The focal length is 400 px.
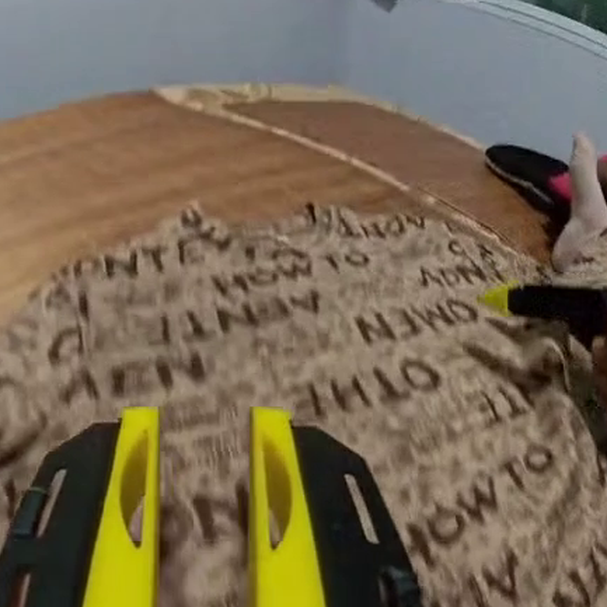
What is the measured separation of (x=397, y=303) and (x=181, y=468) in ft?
1.063

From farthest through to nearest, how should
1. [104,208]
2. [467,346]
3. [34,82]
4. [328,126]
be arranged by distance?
1. [34,82]
2. [328,126]
3. [104,208]
4. [467,346]

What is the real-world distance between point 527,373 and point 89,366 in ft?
1.571

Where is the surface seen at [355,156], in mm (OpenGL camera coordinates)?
(131, 349, -942)

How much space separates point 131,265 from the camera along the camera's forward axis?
453 millimetres

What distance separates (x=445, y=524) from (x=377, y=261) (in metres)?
0.360

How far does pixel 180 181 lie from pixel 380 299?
16.46 inches

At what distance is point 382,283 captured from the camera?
20.11 inches

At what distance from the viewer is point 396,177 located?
0.880 metres

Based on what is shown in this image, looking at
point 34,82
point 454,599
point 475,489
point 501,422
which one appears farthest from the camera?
point 34,82

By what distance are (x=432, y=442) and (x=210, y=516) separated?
0.207m

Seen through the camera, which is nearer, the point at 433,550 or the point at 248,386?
the point at 433,550

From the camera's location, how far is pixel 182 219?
51.3cm

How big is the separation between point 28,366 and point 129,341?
0.097 m

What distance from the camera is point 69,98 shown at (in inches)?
63.23

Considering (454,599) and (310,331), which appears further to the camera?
(310,331)

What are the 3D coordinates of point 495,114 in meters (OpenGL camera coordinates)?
(1.073, 1.066, -2.010)

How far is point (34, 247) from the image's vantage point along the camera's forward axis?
470 millimetres

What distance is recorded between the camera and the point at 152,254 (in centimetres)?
47.2

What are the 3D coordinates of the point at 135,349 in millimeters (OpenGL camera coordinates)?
(-152, -38, -337)

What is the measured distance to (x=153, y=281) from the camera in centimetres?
43.6

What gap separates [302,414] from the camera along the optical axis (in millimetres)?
327

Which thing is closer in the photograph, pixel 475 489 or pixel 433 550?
pixel 433 550
